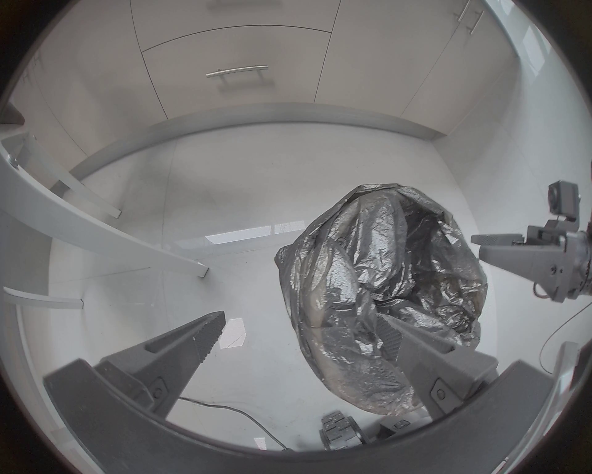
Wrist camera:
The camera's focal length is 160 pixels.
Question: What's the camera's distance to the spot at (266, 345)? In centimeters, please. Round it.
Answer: approximately 31 centimeters

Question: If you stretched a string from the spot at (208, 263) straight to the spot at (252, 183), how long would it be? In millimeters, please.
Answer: approximately 240 millimeters

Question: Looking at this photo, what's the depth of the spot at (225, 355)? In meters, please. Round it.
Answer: approximately 0.29 meters

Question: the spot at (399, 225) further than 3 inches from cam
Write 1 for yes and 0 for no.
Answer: 1

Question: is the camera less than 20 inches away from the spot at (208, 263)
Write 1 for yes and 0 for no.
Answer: 1

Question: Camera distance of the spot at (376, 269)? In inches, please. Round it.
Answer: approximately 5 inches

